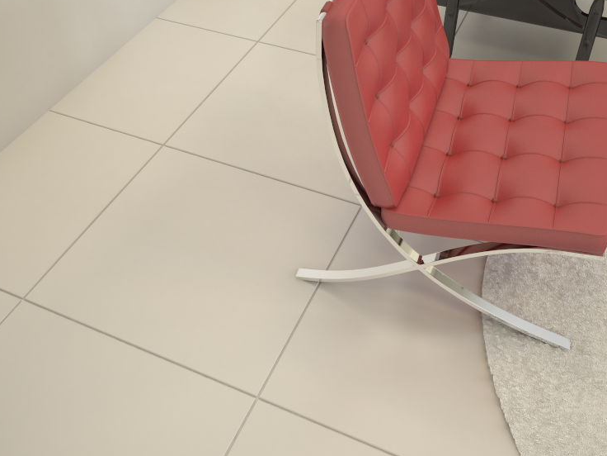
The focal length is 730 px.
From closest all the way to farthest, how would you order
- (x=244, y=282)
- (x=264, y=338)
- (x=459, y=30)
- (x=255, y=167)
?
(x=264, y=338) < (x=244, y=282) < (x=255, y=167) < (x=459, y=30)

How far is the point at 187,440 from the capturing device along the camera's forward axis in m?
1.68

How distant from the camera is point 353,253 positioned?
2062 millimetres

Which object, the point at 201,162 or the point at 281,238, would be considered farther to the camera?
the point at 201,162

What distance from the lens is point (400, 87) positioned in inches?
66.8

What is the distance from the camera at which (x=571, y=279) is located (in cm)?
199

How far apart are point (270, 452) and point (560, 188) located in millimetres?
879

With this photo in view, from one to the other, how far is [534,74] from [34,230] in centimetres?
150

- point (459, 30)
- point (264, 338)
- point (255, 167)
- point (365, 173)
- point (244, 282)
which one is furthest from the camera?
point (459, 30)

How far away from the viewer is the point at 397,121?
66.2 inches

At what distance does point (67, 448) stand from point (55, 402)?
13 cm

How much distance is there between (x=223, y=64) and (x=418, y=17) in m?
1.05

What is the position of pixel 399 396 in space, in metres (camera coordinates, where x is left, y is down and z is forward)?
(-0.22, 0.39, 1.76)

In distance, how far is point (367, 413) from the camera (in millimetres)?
1726

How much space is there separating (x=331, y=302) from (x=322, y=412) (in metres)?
0.31

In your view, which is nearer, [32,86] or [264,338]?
[264,338]

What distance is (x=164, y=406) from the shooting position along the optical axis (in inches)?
68.2

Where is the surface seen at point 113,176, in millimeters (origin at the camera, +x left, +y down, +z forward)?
(600, -162, 2282)

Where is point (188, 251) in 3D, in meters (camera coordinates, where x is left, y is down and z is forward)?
(0.32, 0.07, 2.07)

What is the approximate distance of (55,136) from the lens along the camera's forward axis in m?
2.42

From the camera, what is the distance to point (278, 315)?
6.28 ft

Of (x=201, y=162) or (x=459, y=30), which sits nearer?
(x=201, y=162)

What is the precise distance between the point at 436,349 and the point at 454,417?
183 mm
